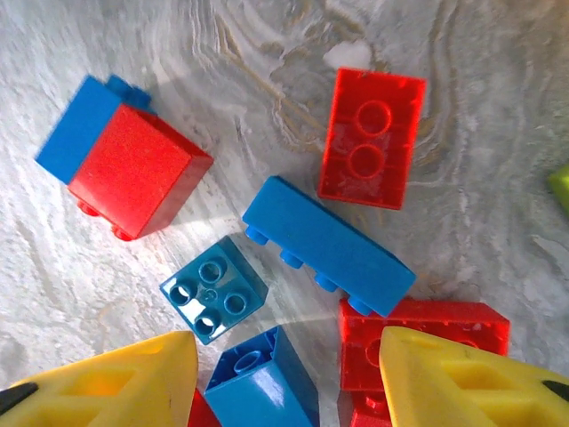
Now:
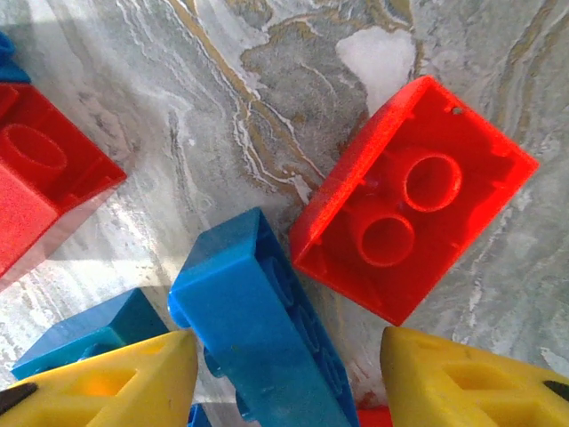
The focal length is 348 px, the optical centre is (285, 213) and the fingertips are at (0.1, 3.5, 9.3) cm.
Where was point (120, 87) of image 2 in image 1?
[205, 108]
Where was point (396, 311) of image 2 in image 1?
[390, 200]
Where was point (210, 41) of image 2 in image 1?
[252, 71]
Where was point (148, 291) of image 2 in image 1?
[234, 237]
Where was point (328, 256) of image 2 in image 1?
[338, 182]
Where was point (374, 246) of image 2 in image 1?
[362, 167]
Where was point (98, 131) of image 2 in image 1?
[195, 135]
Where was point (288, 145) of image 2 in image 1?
[307, 120]
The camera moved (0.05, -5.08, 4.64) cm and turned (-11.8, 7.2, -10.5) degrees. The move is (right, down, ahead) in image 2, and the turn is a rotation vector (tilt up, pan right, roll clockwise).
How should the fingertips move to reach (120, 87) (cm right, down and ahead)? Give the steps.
Match in image 1: (205, 108)
Lens distortion: small
Corrected for the turn = (205, 108) rotated by (11.8, -7.2, 10.5) degrees = (178, -2)
Shift in y = -2 - 87 = -89 px
Pixels from centre = -2 - 213 = -215 px
Depth = (focal length · move down - pixels from centre · move ahead) / shift = (348 · (-5.08) - (-215) · 4.64) / (-89) = (-1767.84 - (-997.6)) / (-89) = -770.24 / (-89) = 8.7 cm
Right of the camera = (x - centre x) · depth / focal length = (120 - 285) · 8.7 / 348 = -4.1 cm
Down from the camera = (y - centre y) · depth / focal length = (87 - 213) · 8.7 / 348 = -3.1 cm
Offset = (right, down, depth) - fingertips = (-4.1, -3.1, 8.7) - (0.1, 3.5, 9.3) = (-4.2, -6.6, -0.6) cm
Between the fingers? no
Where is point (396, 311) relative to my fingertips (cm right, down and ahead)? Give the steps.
Match in image 1: (390, 200)
Lens distortion: small
Corrected for the turn = (390, 200) rotated by (11.8, -7.2, 10.5) degrees = (353, 144)
Shift in y = 144 - 311 = -167 px
Pixels from centre = 144 - 213 = -69 px
Depth = (focal length · move down - pixels from centre · move ahead) / shift = (348 · (-5.08) - (-69) · 4.64) / (-167) = (-1767.84 - (-320.16)) / (-167) = -1447.68 / (-167) = 8.7 cm
Right of the camera = (x - centre x) · depth / focal length = (396 - 285) · 8.7 / 348 = 2.8 cm
Down from the camera = (y - centre y) · depth / focal length = (311 - 213) · 8.7 / 348 = 2.4 cm
Offset = (right, down, depth) - fingertips = (2.8, 2.4, 8.7) - (0.1, 3.5, 9.3) = (2.7, -1.1, -0.6) cm
Between the fingers? maybe
